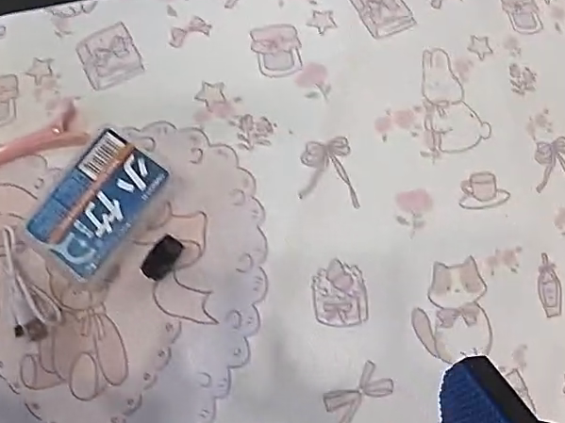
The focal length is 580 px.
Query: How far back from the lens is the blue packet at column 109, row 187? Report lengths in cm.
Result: 31.1 cm
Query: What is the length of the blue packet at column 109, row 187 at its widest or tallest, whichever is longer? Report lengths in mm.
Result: 74 mm
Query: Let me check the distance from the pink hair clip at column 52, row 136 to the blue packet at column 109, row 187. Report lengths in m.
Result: 0.060 m
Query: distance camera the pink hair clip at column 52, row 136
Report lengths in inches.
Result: 13.5 in
